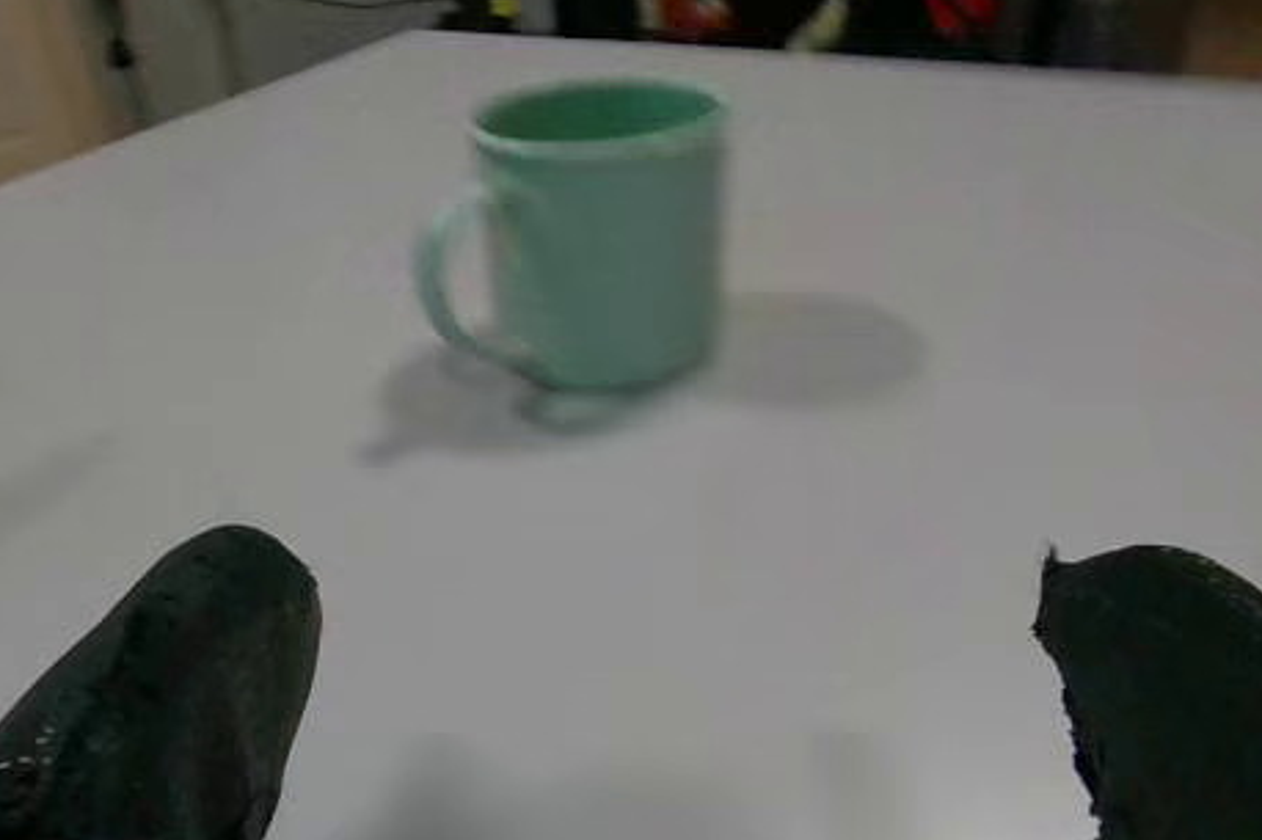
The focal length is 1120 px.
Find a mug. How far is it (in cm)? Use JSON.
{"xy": [593, 235], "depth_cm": 30.8}
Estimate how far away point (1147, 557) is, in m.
0.09
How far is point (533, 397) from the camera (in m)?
0.33
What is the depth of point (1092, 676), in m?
0.09
